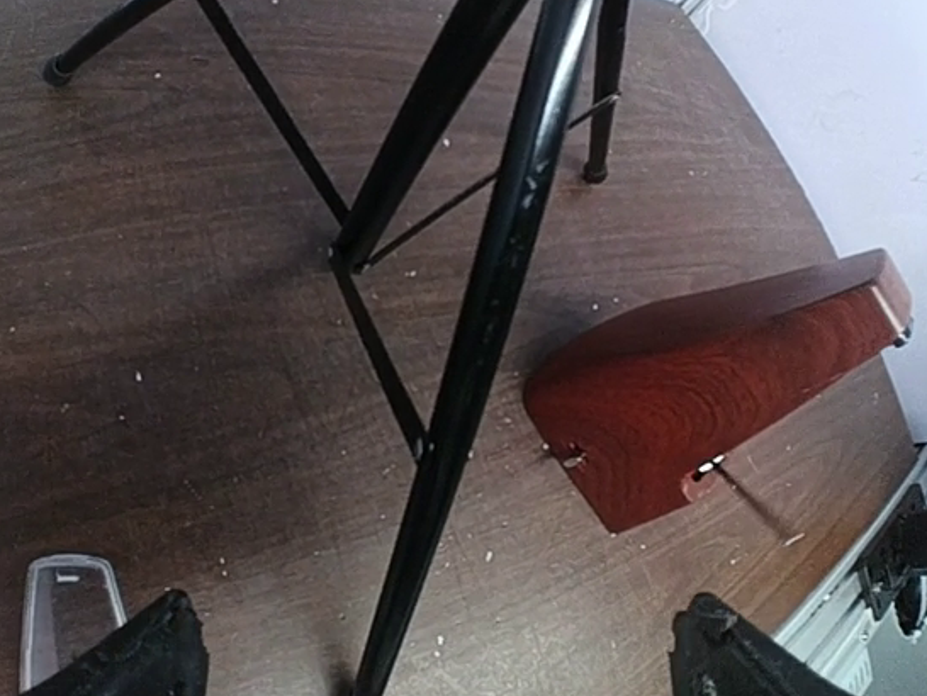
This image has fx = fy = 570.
Distance from the fingertips to the wooden block seen at (x=654, y=392): 0.191 m.
